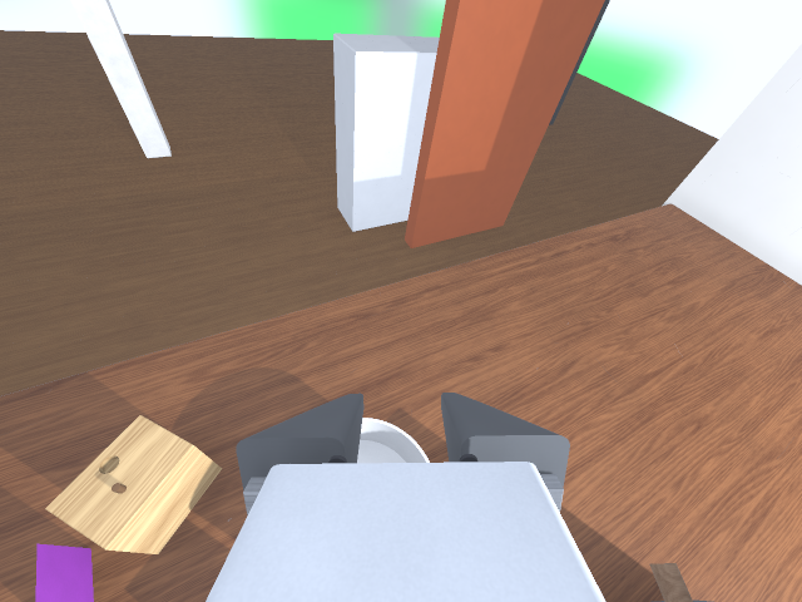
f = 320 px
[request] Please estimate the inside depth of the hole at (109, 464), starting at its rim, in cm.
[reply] 0.7
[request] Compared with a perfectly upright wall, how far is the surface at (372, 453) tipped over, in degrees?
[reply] 90
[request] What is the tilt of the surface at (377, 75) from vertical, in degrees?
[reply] 0
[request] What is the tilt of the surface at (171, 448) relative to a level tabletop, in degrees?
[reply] 0
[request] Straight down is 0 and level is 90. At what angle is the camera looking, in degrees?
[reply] 40
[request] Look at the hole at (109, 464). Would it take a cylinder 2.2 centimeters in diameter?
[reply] no
